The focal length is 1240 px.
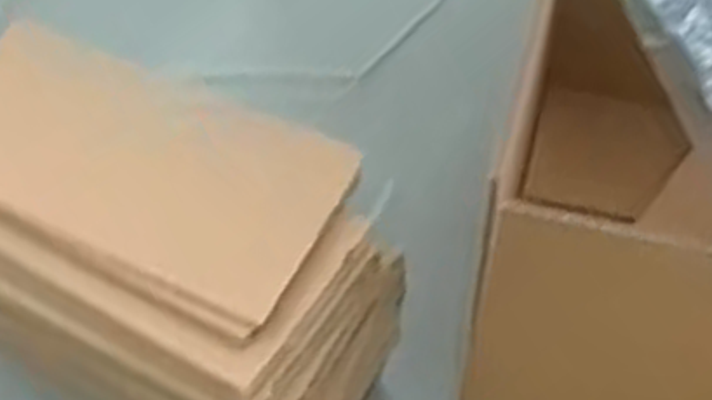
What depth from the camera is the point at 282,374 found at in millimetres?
743

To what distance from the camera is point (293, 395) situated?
2.448 ft

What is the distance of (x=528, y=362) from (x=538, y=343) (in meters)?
0.018

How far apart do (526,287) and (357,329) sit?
11.9cm

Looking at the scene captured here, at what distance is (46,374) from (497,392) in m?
0.359

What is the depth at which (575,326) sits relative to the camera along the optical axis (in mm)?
770

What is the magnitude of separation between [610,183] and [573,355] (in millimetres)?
266

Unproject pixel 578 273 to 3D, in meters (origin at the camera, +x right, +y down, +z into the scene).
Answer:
(0.134, 0.045, 0.748)

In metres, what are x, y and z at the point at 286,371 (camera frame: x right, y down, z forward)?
(-0.042, 0.104, 0.746)

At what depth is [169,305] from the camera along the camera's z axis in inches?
29.31

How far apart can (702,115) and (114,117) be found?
0.396 metres

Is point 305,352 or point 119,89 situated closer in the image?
point 305,352

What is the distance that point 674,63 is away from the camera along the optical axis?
84.5 centimetres

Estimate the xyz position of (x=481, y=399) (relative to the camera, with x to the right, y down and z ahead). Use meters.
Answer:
(0.083, 0.132, 0.819)

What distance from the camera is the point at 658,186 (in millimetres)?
1019

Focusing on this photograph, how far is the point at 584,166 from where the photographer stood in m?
1.018

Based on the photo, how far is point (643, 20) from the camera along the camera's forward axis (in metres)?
0.833

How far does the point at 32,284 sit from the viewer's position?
77.1cm

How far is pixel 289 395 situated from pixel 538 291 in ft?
0.541
